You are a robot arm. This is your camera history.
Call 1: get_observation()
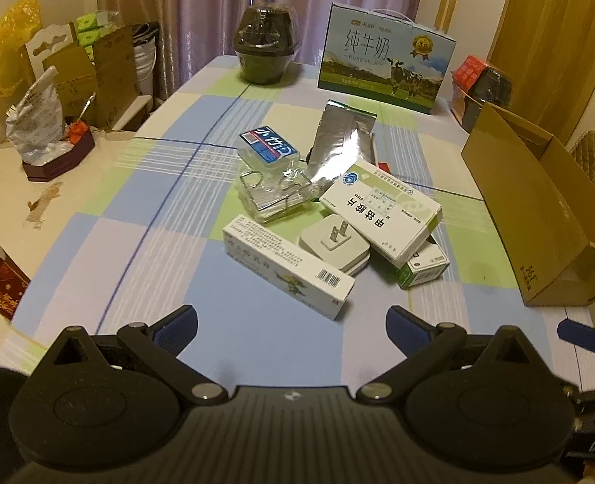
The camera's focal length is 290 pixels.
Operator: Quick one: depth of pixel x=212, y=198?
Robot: 32.8 centimetres
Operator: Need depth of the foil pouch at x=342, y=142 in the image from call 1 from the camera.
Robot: 36.0 centimetres
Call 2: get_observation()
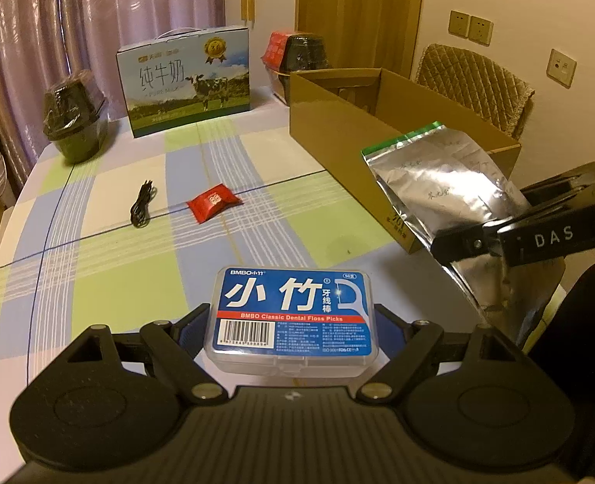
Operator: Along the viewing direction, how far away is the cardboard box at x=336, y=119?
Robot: 36.3 centimetres
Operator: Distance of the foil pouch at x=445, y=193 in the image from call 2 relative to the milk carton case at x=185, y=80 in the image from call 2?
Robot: 52.9 centimetres
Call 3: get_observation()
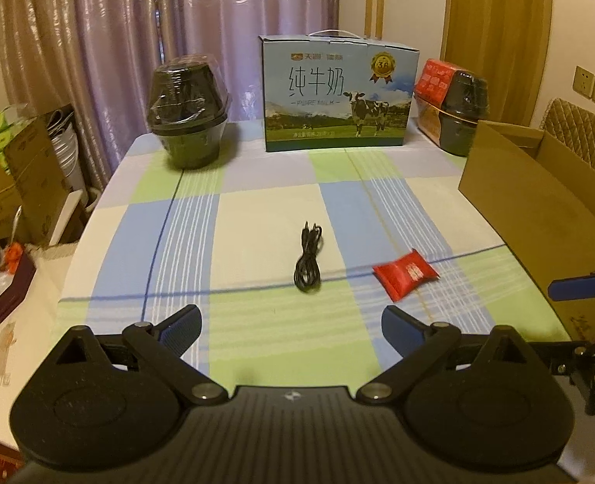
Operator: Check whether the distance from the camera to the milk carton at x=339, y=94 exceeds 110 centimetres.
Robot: No
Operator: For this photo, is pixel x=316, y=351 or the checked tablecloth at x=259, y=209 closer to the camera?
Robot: Pixel x=316, y=351
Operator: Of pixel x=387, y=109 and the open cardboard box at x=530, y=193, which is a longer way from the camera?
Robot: Pixel x=387, y=109
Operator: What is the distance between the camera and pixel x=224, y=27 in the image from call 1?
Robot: 110.5 centimetres
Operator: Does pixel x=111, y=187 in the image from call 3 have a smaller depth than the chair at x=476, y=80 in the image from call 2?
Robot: Yes
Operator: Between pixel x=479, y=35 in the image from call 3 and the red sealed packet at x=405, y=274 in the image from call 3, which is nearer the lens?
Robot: The red sealed packet at x=405, y=274 in the image from call 3
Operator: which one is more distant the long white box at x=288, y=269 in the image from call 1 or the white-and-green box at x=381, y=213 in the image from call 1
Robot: The white-and-green box
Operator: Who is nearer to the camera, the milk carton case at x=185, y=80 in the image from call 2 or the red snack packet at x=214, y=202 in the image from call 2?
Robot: The red snack packet
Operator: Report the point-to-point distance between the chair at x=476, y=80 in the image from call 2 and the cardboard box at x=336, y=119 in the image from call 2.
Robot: 63.4 centimetres
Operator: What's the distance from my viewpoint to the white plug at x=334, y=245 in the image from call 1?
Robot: 27.4 centimetres
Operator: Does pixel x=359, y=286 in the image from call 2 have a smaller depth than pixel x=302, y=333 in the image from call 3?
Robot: Yes
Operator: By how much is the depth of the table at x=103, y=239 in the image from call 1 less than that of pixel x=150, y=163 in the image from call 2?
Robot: 17.8 centimetres
